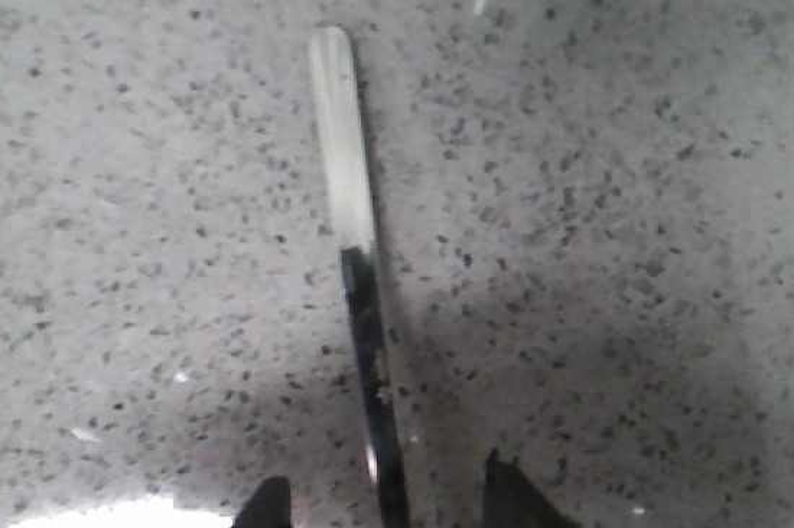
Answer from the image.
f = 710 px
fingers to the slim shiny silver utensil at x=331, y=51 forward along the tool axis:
5.7 cm
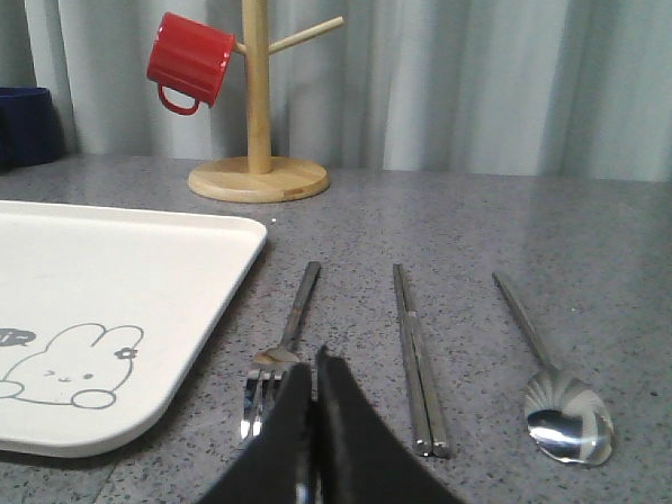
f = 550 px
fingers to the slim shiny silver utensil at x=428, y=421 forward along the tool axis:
10.7 cm
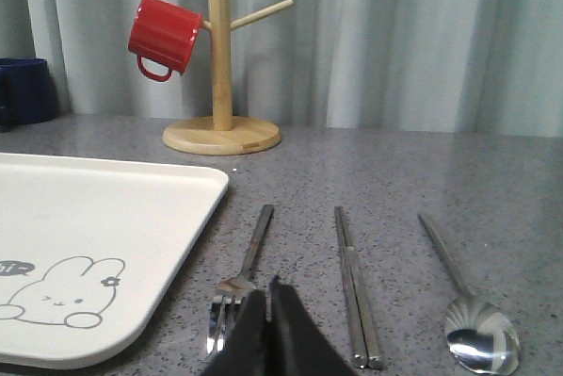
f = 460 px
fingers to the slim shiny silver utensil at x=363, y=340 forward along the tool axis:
10.5 cm
